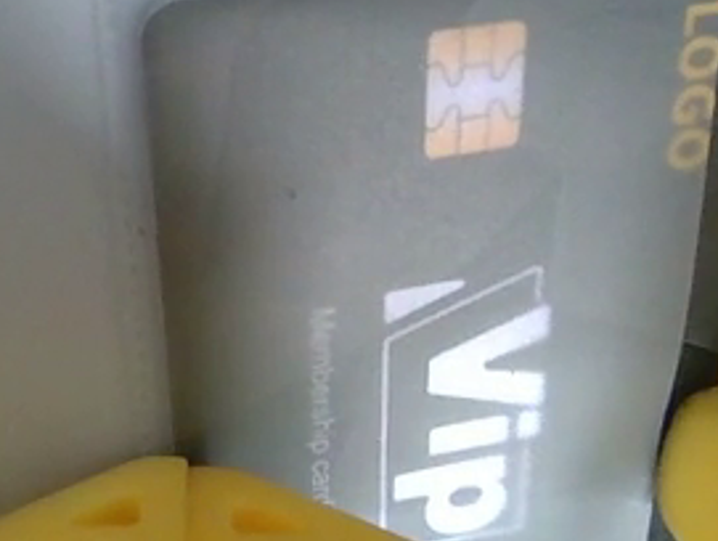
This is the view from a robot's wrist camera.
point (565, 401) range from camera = 10.6 centimetres
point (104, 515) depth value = 8.1 centimetres
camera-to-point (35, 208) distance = 7.4 centimetres
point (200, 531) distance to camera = 7.9 centimetres
